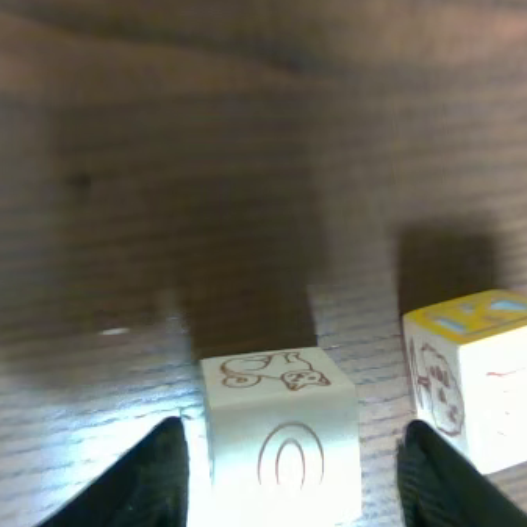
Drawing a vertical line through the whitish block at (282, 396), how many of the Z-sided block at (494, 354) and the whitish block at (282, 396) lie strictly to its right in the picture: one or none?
One.
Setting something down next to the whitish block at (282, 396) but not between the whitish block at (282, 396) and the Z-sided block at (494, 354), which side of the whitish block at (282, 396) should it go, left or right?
Left.
